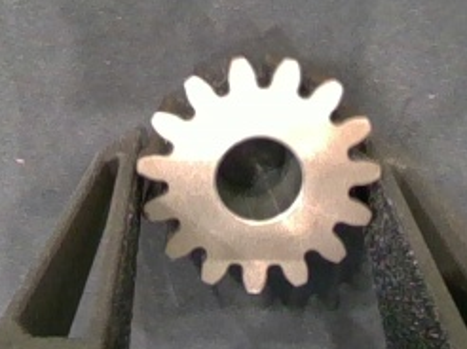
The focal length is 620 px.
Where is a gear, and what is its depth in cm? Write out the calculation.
Location: (259, 120)
Edges: (238, 57), (276, 264)
Size in pixels = √((276 - 238)² + (264 - 57)²) = 210 px
Actual size ≈ 3.8 cm
Distance from the camera = focal length · actual size / size in pixels = 620 · 3.8 / 210 = 11.2 cm
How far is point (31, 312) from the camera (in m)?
0.081
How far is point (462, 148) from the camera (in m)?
0.133
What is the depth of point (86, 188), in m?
0.107
